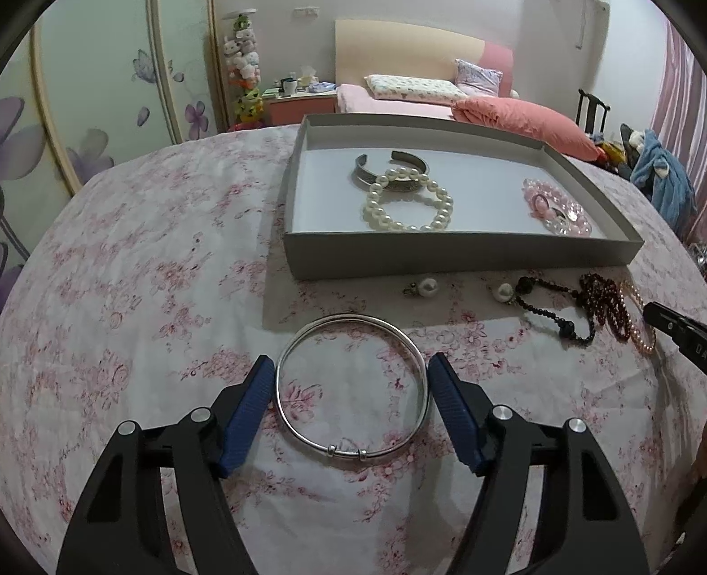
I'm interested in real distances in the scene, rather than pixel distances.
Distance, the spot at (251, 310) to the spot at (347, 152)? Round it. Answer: 8 inches
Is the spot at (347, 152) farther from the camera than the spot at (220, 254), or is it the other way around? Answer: the spot at (347, 152)
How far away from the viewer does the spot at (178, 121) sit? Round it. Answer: 42 inches
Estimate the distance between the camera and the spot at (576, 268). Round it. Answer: 7 inches
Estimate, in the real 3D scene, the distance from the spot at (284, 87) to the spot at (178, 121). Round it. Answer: 32 inches
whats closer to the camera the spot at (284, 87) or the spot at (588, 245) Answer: the spot at (588, 245)
